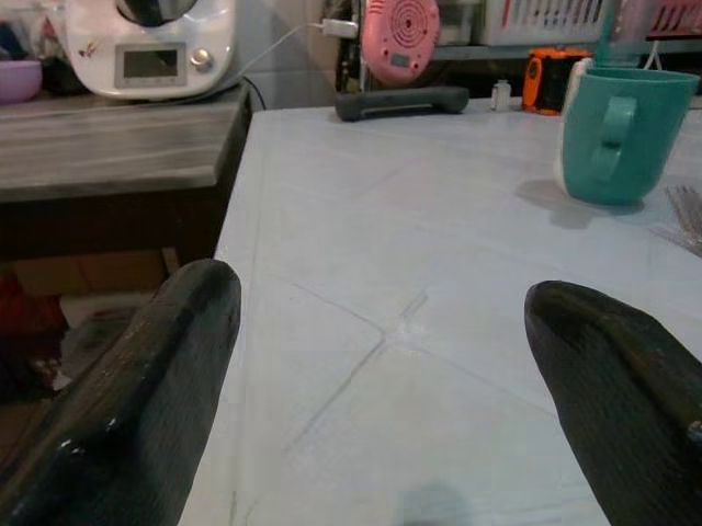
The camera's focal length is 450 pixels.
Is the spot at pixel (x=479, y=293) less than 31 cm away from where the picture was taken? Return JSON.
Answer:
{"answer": true}
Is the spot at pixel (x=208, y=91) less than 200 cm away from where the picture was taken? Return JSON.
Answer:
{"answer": true}
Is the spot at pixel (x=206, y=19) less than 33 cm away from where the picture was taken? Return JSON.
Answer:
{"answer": false}
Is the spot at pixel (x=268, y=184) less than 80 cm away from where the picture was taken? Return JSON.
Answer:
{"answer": true}
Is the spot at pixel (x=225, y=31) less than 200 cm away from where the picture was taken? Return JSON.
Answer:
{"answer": true}
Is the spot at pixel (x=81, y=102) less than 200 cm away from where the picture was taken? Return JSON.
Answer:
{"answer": true}
